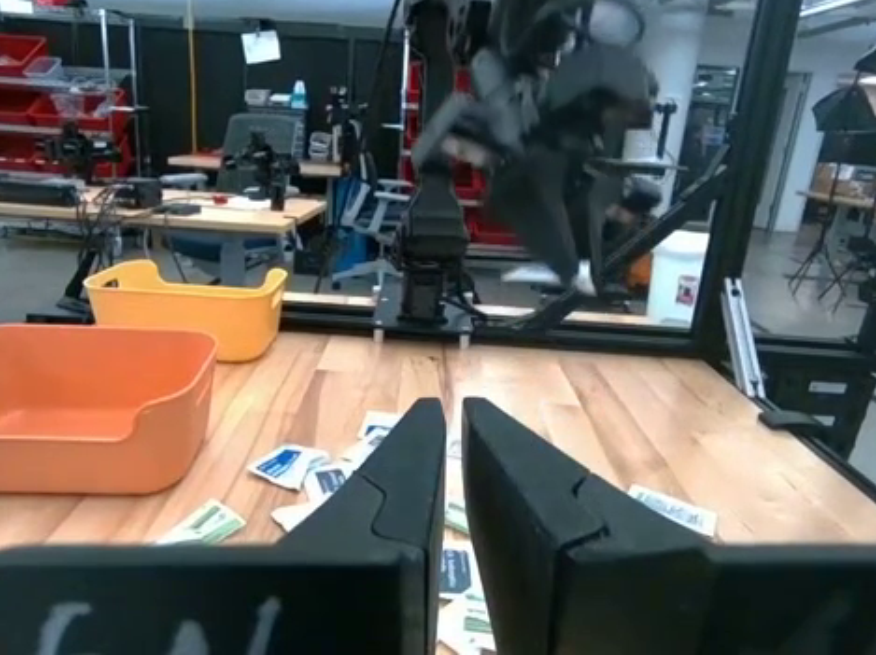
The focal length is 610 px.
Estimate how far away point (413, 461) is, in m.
0.078
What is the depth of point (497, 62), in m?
0.418
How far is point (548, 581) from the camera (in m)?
0.063
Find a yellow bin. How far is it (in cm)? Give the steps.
Location: (137, 301)
Edges: (92, 304), (279, 317)
Size in the image = sqrt((279 - 92)**2 + (317 - 304)**2) = 187 px
Actual size ~ 19.2 cm
Distance = focal length * actual size / size in the image = 610 * 19.2 / 187 = 62.6 cm
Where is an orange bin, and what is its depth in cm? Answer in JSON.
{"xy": [36, 409], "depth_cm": 50.9}
